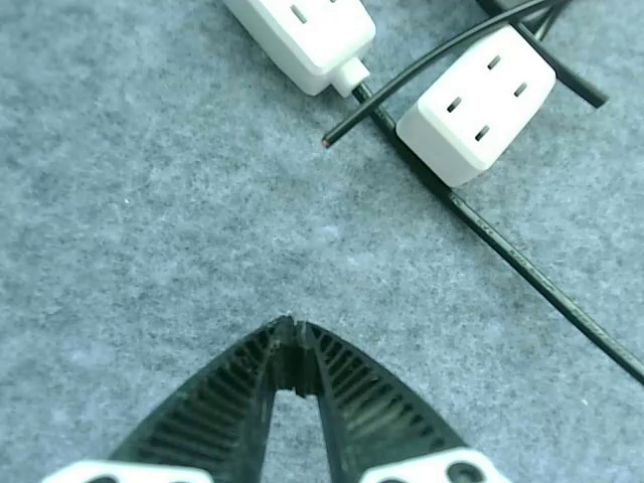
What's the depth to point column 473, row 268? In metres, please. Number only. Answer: 0.152
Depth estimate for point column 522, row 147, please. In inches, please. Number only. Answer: 6.3
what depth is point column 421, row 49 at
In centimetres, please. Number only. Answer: 16.1
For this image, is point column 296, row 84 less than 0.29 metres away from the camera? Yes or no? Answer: yes
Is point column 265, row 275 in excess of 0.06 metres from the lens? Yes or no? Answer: yes
